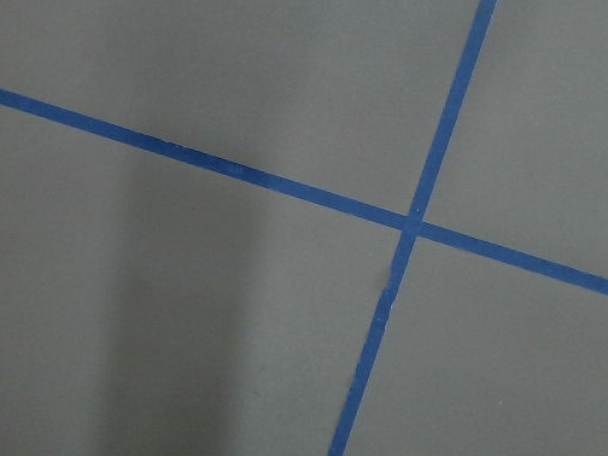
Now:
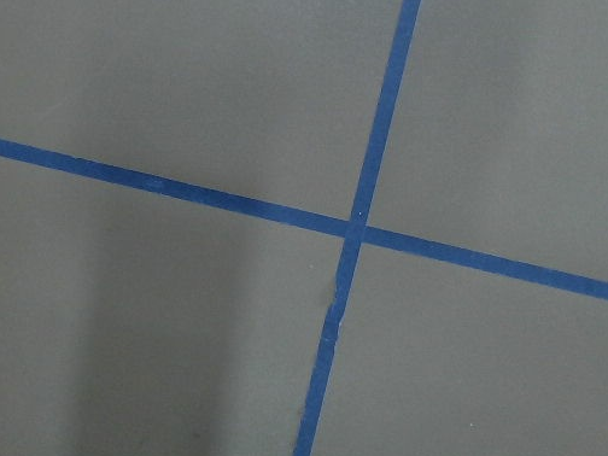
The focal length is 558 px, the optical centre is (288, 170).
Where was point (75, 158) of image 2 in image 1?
[165, 142]
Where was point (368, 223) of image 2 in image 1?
[424, 219]
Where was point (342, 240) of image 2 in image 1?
[398, 232]
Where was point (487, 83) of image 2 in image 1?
[543, 101]
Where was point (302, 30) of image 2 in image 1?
[378, 41]
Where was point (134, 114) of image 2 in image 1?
[221, 106]
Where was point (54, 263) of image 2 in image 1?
[141, 234]
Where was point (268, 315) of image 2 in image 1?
[328, 294]
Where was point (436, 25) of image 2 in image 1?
[501, 45]
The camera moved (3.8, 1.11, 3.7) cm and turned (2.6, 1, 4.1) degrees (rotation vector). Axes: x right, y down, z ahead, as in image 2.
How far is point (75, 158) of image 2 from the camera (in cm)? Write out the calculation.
Same point in image 1: (165, 142)
Lens distortion: small
With the camera's turn undone = (165, 142) rotated by (-2.6, -1, -4.1) degrees = (154, 177)
Shift in x = 154 - 75 = 79 px
Pixels from centre = 154 - 288 = -134 px
Depth = (focal length · move right - pixels from centre · move ahead) / shift = (558 · 3.8 - (-134) · 3.7) / 79 = (2120.4 - (-495.8)) / 79 = 2616.2 / 79 = 33.1 cm
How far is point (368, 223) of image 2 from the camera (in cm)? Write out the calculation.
Same point in image 1: (424, 219)
Lens distortion: small
With the camera's turn undone = (424, 219) rotated by (-2.6, -1, -4.1) degrees = (418, 235)
Shift in x = 418 - 368 = 50 px
Pixels from centre = 418 - 288 = 130 px
Depth = (focal length · move right - pixels from centre · move ahead) / shift = (558 · 3.8 - 130 · 3.7) / 50 = (2120.4 - 481) / 50 = 1639.4 / 50 = 32.8 cm
